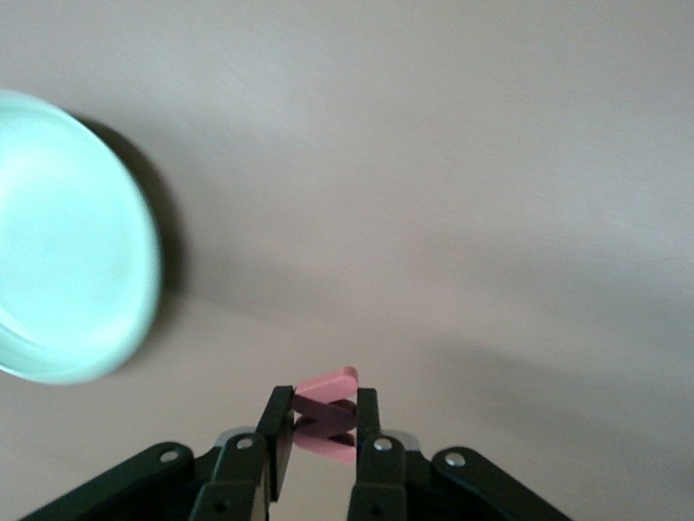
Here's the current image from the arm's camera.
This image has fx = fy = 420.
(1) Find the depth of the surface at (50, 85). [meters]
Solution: 0.288 m
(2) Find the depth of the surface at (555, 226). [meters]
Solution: 0.260 m
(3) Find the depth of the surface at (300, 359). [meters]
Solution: 0.301 m
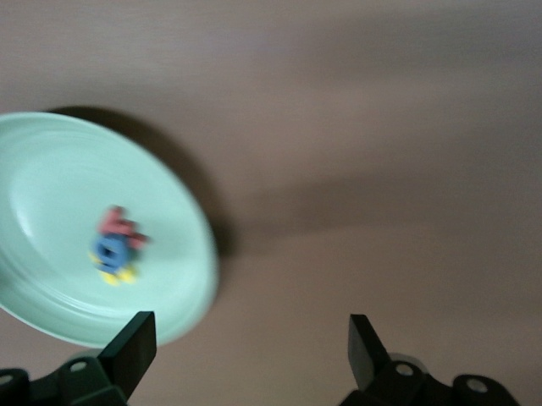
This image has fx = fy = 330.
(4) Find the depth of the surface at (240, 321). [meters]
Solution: 0.289 m
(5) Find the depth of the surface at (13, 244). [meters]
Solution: 0.260 m
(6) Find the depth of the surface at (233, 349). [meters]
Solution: 0.306 m
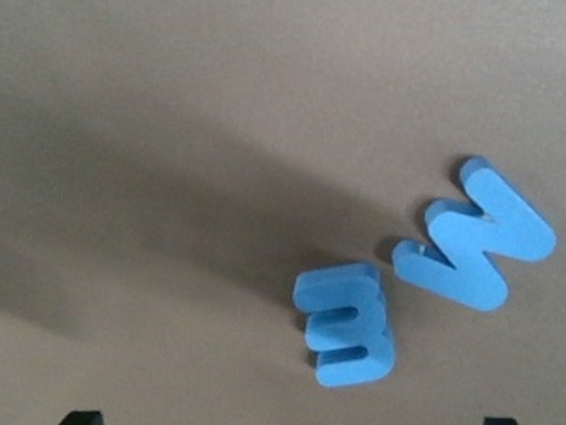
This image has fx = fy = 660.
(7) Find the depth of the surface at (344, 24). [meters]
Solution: 0.156 m
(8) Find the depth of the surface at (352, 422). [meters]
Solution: 0.212 m
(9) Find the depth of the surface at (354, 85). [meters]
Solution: 0.163 m
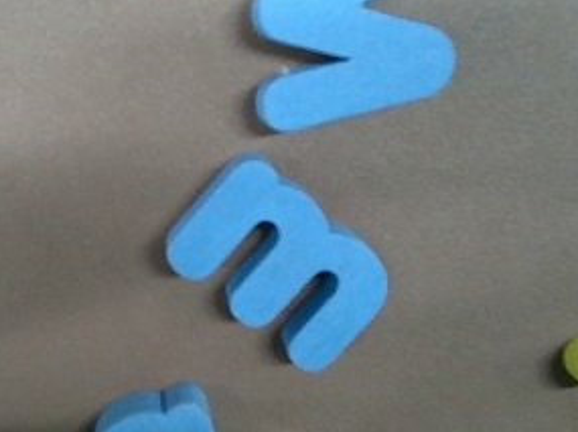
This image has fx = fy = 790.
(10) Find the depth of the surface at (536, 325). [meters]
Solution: 0.156 m
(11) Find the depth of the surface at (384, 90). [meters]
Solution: 0.132 m
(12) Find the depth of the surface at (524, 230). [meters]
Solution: 0.150 m
